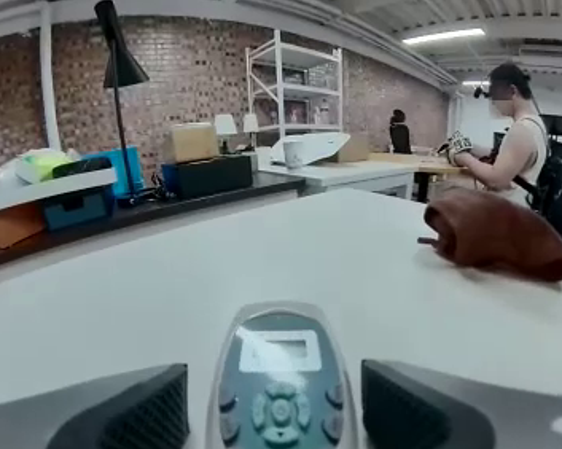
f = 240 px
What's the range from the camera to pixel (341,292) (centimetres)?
18.1 centimetres
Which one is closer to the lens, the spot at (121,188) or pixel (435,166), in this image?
The spot at (121,188)
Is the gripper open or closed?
The gripper is open, with its two fingers apart on either side of the remote.
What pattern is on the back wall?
Brickwork
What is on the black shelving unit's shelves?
The shelving unit is white, not black, and its shelves look mostly empty.
